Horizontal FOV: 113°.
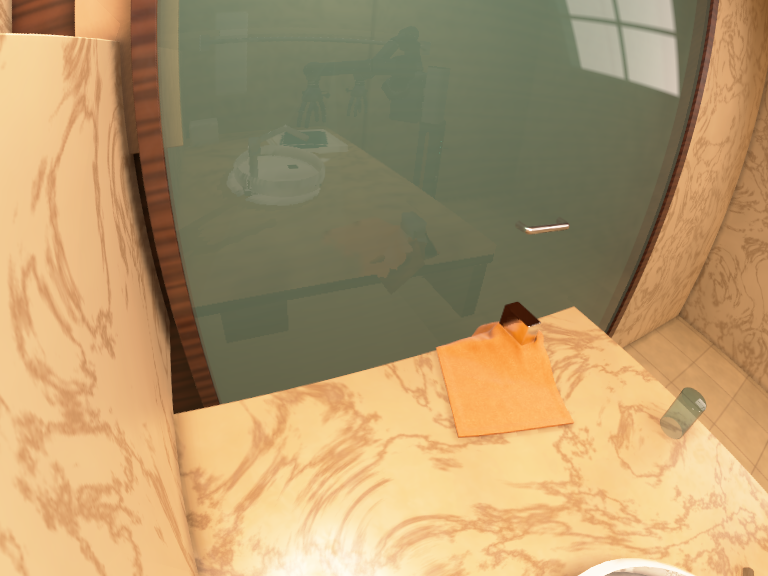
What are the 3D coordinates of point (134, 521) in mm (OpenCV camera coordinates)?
(-230, 215, 262)

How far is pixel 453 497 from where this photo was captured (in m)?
0.534

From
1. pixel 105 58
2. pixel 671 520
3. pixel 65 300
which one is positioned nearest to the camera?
pixel 65 300

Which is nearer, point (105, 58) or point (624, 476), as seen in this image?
point (105, 58)

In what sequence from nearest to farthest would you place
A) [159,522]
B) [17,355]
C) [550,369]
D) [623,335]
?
[17,355]
[159,522]
[550,369]
[623,335]

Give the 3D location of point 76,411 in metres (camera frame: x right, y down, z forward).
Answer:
(-0.236, 0.095, 0.224)

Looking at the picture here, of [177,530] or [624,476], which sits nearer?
[177,530]

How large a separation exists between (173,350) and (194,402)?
20.1 centimetres

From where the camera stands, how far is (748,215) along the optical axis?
1.850m

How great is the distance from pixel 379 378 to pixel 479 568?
1.298 ft

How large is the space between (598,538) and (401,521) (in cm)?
32.0

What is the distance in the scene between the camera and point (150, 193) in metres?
0.545

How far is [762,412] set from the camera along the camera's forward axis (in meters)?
1.657

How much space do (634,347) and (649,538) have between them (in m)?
2.110

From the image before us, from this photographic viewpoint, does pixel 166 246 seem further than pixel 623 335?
No

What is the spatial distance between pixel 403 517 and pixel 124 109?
78.0 cm

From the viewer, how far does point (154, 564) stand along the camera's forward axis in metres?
0.262

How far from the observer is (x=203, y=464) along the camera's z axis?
1.748 feet

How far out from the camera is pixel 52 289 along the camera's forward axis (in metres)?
0.223

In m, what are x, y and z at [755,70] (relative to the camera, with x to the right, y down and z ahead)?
(2.249, -1.317, 1.316)

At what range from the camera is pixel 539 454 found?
60.4cm

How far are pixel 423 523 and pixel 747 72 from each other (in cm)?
267.5

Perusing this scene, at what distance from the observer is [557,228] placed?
41.25 inches
